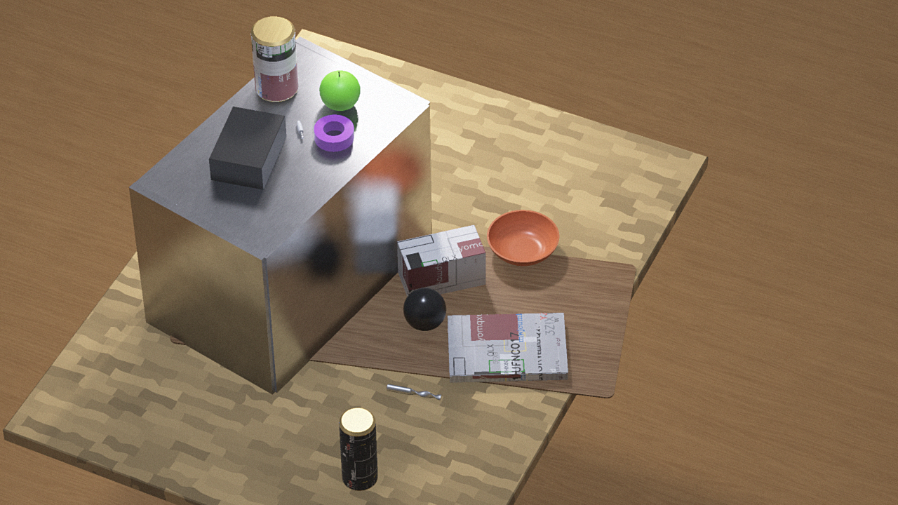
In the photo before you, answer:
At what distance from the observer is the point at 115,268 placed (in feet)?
18.308

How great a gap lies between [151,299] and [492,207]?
588 mm

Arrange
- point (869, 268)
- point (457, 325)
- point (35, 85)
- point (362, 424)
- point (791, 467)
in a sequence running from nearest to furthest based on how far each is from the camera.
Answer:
1. point (362, 424)
2. point (457, 325)
3. point (791, 467)
4. point (869, 268)
5. point (35, 85)

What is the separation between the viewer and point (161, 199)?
4.185 metres

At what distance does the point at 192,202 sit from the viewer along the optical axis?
13.718ft

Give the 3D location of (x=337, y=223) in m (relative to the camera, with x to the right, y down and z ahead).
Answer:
(-0.167, -0.043, 4.237)

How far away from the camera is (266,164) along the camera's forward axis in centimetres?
418.5

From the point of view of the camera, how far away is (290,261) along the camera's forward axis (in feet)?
13.677

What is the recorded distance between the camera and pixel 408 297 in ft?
14.349

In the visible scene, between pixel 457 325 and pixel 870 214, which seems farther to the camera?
pixel 870 214

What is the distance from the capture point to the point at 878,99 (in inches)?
232.03

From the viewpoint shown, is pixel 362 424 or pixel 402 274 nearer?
pixel 362 424

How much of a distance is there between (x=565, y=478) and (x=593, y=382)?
0.913 metres

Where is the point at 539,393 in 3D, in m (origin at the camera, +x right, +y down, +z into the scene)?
(0.137, 0.214, 4.313)

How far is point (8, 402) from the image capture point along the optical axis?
5346 mm

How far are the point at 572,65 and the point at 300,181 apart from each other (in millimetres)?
1849

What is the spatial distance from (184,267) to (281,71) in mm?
329
